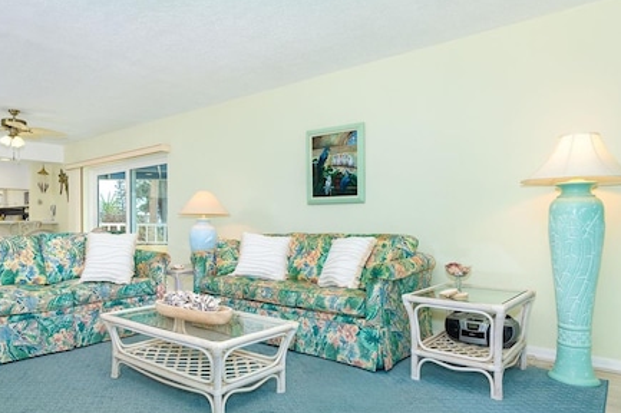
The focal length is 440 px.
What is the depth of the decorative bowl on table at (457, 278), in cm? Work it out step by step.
Opposite edges: (458, 262), (458, 291)
Actual span: about 18.2 cm
Span in the image = 291 - 262 = 29 px
Depth = focal length * actual span / span in the image = 440 * 18.2 / 29 = 276.1 cm
